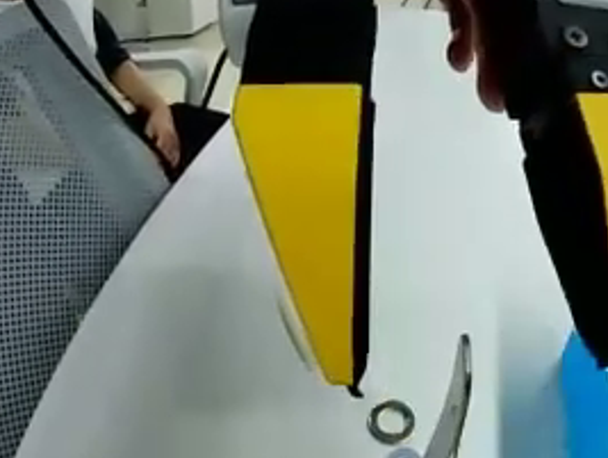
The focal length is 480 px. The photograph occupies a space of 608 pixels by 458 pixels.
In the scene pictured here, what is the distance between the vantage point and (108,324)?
228 millimetres

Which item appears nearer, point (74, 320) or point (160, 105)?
point (74, 320)

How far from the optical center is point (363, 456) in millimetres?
164

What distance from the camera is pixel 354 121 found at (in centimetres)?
7.5

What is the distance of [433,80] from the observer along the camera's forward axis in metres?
0.426

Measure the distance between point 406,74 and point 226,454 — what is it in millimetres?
379

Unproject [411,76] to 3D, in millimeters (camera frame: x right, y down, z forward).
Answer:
(95, -147, 437)

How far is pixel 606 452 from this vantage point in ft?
0.375

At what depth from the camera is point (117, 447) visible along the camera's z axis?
0.577 feet

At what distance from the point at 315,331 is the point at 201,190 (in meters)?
0.247

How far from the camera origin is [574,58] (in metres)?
0.075

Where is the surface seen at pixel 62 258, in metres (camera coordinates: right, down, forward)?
(-0.143, 0.012, 0.256)

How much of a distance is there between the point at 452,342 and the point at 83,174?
231 mm

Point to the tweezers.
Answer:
[445,431]

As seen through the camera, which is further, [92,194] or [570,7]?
[92,194]

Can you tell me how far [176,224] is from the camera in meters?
0.283

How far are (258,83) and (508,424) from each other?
15.9 centimetres

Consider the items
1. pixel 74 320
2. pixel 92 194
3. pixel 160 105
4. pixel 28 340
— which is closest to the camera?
pixel 28 340
